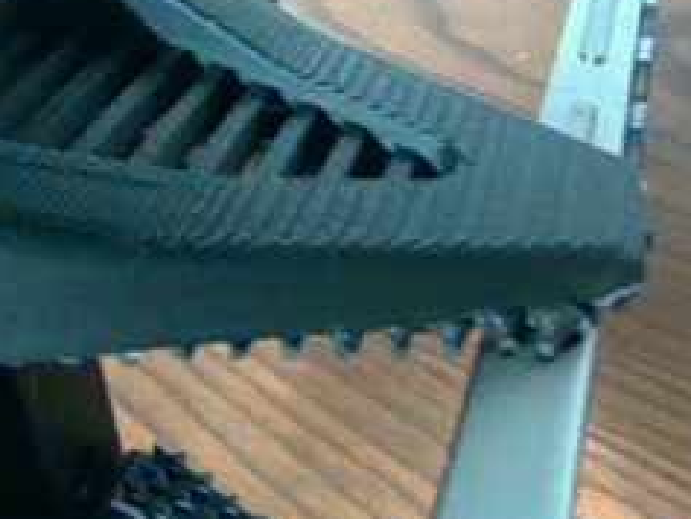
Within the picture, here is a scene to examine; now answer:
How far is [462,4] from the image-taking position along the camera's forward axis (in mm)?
426

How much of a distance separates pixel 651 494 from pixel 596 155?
0.775ft

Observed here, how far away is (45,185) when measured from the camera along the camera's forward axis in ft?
0.201

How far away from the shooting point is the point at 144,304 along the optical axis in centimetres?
6.3

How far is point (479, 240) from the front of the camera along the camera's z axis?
2.54 inches

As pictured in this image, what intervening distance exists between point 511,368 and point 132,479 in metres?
0.090

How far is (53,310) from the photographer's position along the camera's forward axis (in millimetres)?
63

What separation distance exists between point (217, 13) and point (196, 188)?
0.026 meters

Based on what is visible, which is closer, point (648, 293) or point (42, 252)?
point (42, 252)

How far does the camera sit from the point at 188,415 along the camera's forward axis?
376 millimetres

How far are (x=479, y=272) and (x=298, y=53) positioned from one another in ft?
0.090

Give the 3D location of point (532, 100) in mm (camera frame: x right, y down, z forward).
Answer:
(75, -63, 378)

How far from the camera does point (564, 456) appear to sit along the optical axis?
0.264 ft

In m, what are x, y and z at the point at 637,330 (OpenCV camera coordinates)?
(0.098, 0.024, 0.313)

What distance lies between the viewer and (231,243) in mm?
62

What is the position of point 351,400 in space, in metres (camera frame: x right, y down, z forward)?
(0.003, 0.052, 0.347)

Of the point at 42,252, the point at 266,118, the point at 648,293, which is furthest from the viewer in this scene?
the point at 648,293

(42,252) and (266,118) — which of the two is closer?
(42,252)

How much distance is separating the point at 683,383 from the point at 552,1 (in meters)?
0.185

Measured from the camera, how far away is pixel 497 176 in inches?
2.76

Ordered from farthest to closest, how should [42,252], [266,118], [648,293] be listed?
[648,293]
[266,118]
[42,252]

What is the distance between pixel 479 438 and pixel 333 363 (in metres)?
0.278
